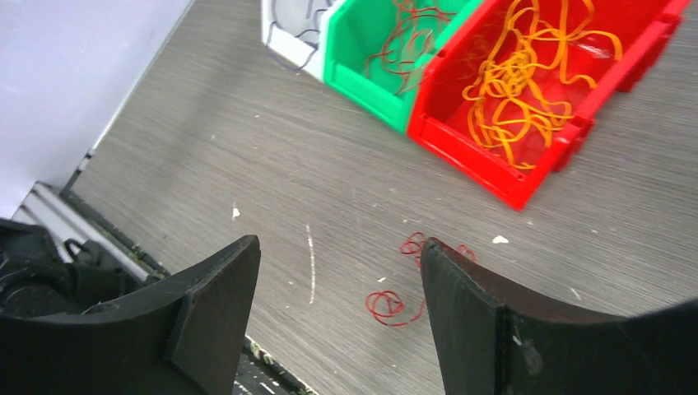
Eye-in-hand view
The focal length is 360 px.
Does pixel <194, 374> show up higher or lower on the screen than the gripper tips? lower
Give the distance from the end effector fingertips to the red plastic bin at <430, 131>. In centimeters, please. 19.0 centimeters
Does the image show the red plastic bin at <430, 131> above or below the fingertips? above
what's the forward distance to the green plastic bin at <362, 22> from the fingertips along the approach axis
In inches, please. 11.5 inches
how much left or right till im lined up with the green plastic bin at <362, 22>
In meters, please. right: 0.022 meters
